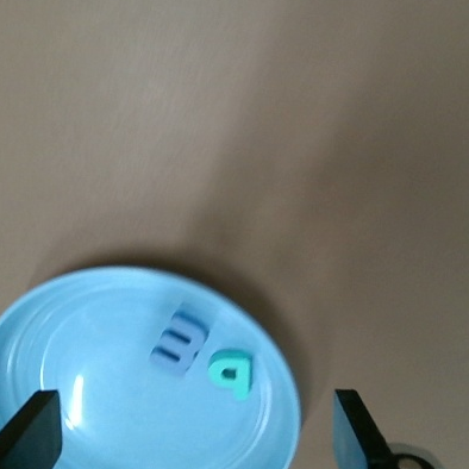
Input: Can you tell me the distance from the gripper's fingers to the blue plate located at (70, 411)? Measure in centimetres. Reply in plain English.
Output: Distance is 17.0 cm.
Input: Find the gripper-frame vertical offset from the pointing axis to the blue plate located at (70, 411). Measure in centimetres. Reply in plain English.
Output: The gripper should go 6.9 cm down.
